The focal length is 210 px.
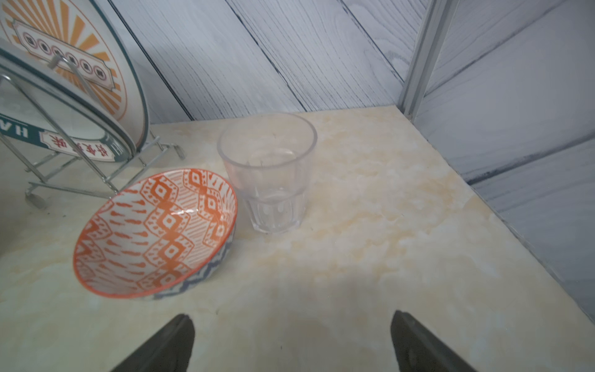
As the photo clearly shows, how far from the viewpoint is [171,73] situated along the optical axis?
359mm

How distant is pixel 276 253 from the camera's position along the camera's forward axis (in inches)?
7.72

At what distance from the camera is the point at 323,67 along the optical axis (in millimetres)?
375

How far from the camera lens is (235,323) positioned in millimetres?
159

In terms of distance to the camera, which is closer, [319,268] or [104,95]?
[319,268]

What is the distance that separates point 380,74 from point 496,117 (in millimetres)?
192

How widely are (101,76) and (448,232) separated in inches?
15.01

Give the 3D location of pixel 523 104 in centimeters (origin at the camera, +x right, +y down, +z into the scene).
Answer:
(28.2, -10.4, 25.6)

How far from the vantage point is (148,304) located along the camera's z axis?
0.558ft

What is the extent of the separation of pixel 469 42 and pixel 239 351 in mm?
467

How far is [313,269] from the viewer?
0.607ft

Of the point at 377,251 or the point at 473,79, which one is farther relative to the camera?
the point at 473,79

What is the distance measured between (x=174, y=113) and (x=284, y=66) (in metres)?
0.226

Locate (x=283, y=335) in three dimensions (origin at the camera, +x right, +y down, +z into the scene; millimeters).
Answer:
(-8, 96, 153)

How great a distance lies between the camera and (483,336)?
149 mm

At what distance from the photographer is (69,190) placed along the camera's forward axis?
0.254 metres

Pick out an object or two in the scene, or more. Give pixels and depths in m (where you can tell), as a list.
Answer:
- clear glass cup [267,167]
- red-patterned bowl [155,234]: 0.196 m

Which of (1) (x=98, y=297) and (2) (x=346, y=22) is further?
(2) (x=346, y=22)
